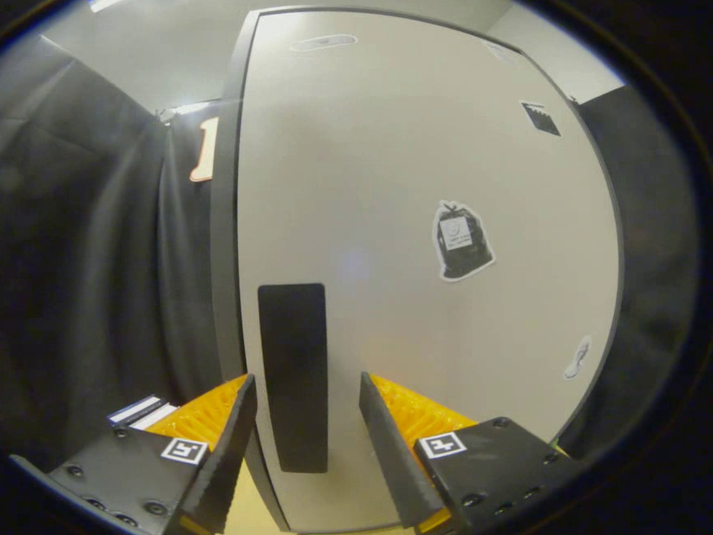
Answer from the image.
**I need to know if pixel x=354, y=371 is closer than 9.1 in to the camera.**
yes

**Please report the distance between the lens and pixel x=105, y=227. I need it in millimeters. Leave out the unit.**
458

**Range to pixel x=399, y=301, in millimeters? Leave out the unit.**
149

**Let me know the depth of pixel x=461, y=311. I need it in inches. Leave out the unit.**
5.9

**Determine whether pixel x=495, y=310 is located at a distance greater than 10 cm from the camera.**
yes

